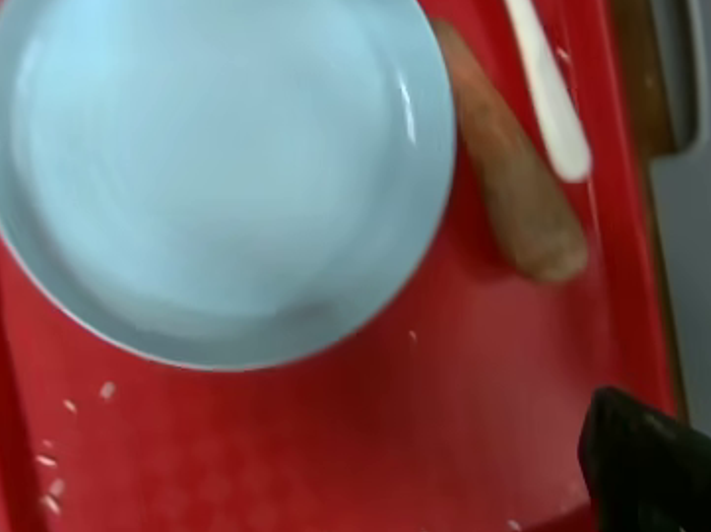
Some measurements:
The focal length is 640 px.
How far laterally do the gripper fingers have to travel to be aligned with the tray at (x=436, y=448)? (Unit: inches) right: 2.8
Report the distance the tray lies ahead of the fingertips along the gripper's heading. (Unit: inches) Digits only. 5.4
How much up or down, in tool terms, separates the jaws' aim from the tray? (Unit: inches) down: 6.2
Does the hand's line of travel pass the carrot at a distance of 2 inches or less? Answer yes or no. No.
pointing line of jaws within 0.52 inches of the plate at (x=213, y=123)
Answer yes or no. No.
